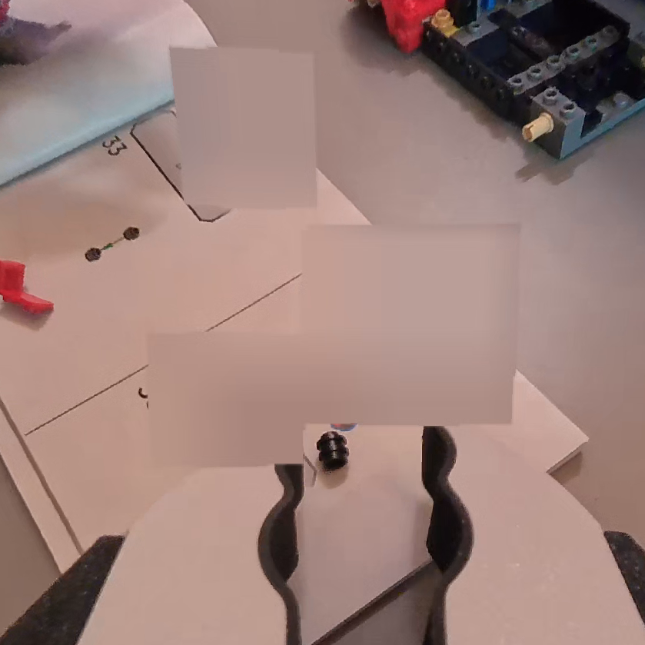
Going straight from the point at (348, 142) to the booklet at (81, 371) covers 0.117 metres.
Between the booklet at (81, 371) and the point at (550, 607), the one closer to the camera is the point at (550, 607).
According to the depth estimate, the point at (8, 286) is 0.201 metres from the camera.
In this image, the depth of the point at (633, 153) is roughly 0.214 metres.
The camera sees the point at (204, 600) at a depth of 0.077 metres.
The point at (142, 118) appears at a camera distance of 0.248 metres.
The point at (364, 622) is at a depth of 0.134 metres.
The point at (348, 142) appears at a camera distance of 0.233 metres.
